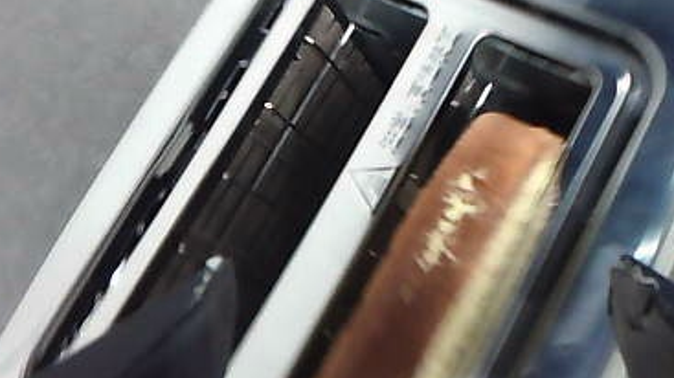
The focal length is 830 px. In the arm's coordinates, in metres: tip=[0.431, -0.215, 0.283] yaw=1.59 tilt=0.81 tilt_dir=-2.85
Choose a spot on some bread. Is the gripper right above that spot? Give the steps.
Bread: at (430, 320)
Going straight down, the gripper lands at: (516, 354)
Gap right in the image ≈ -0.011 m
Gap up in the image ≈ 0.003 m
Image right, in the arm's axes = (cos(yaw), sin(yaw)) = (cos(1.59), sin(1.59)) = (-0.019, 1.000)
Image up, in the arm's axes = (-sin(yaw), cos(yaw)) = (-1.000, -0.019)
Move = gap right × image right + gap up × image up = -0.011 × (-0.019, 1.000) + 0.003 × (-1.000, -0.019) = (-0.003, -0.011) m
Target = tip + move = (0.431, -0.215) + (-0.003, -0.011) = (0.428, -0.226) m
Length of the move = √((-0.003)² + (-0.011)²) = 0.011 m
Lined up (within 0.02 m)? 0.011 < 0.02, so yes
